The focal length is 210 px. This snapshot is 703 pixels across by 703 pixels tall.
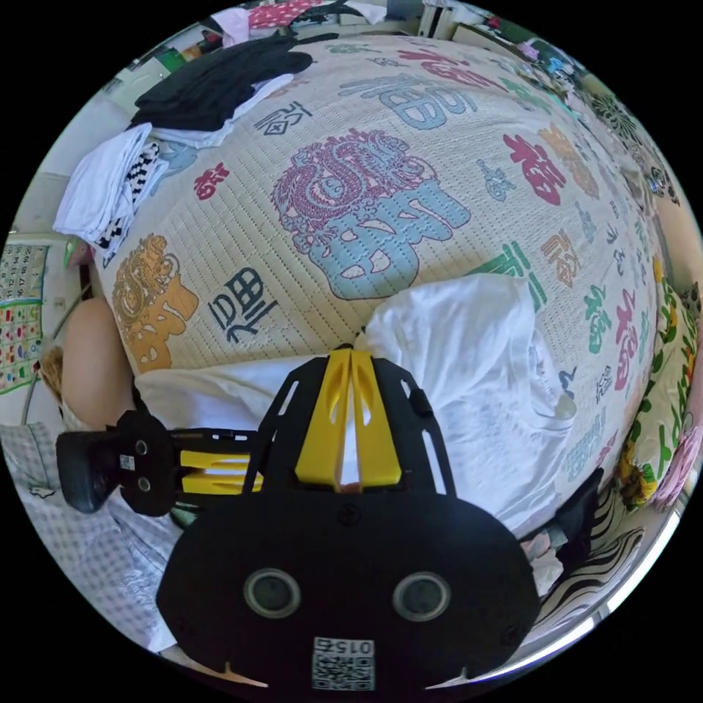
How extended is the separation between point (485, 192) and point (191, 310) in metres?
0.338

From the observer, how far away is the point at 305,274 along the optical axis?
0.170 meters

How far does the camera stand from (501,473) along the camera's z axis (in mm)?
201

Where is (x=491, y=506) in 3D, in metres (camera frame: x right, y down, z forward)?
(0.207, 0.223, 0.213)

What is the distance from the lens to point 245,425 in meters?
0.189

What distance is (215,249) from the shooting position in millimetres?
165

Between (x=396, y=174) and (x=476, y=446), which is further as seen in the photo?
(x=476, y=446)

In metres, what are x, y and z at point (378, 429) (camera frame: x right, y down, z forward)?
(0.010, 0.027, 0.073)

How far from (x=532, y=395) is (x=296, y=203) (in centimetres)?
32.1

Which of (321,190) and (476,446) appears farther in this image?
(476,446)

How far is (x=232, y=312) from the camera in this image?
17.7 centimetres

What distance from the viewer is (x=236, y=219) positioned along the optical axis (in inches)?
6.27

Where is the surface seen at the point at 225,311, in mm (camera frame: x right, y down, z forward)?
(-125, -44, 177)

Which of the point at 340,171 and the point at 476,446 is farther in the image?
the point at 476,446

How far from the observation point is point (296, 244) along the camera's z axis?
0.542ft

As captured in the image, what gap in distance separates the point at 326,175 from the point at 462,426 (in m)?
0.281

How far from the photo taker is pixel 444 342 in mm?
165

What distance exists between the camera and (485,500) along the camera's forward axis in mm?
211

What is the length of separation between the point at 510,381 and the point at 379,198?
0.730ft

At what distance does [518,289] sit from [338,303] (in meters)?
0.177

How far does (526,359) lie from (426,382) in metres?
0.123
